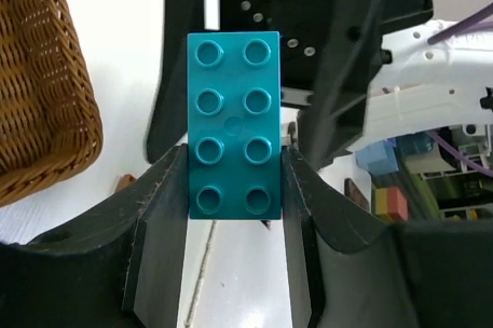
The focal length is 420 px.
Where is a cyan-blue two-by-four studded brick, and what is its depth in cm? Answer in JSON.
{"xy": [234, 81], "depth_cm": 14.2}
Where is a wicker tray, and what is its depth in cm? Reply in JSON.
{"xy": [2, 114], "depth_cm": 34.8}
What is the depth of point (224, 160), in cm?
14.1
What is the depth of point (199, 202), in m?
0.140
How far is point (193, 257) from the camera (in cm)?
51.9
